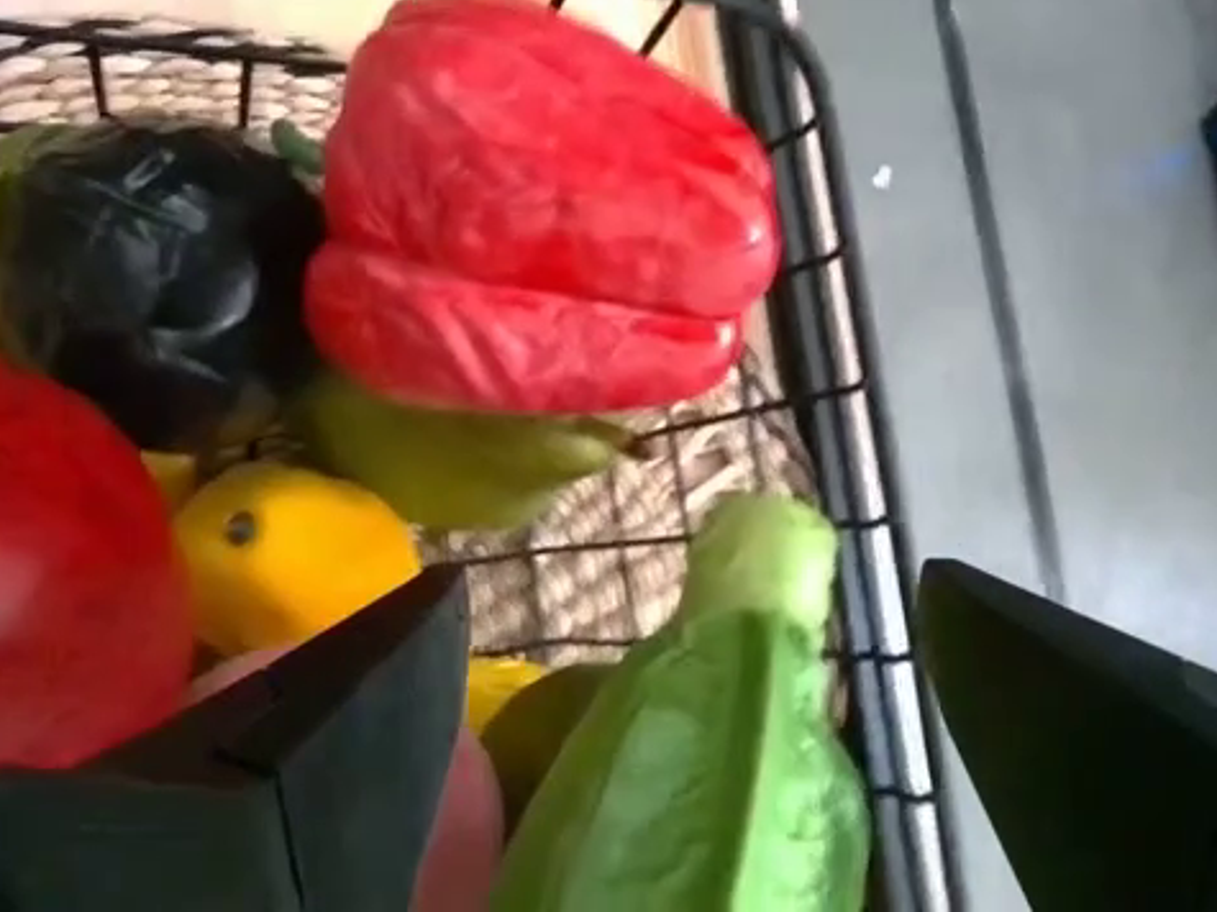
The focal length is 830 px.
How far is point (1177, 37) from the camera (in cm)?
205.3
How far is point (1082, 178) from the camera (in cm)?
179.0
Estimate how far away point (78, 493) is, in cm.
9.5
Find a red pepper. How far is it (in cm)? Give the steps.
Position in the image: (541, 270)
Endpoints: (326, 179), (778, 241)
Apparent size = √((778 − 326)² + (241 − 179)²) = 456 px
True size ≈ 7.4 cm
Depth = focal length × true size / apparent size = 830 × 7.4 / 456 = 13.5 cm
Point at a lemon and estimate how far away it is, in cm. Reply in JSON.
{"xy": [295, 544], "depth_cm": 15.8}
